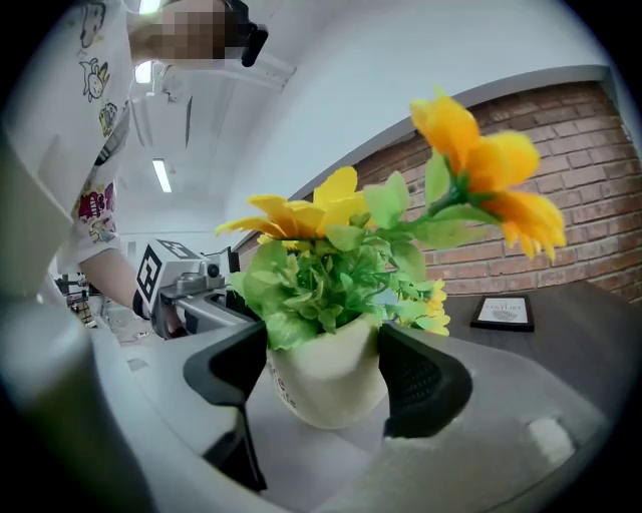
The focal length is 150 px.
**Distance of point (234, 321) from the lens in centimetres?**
around 10.4 cm

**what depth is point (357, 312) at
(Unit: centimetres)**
around 8.3 cm

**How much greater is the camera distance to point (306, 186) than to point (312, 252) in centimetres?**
around 79.6 cm

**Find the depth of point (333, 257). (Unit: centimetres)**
around 8.5 cm

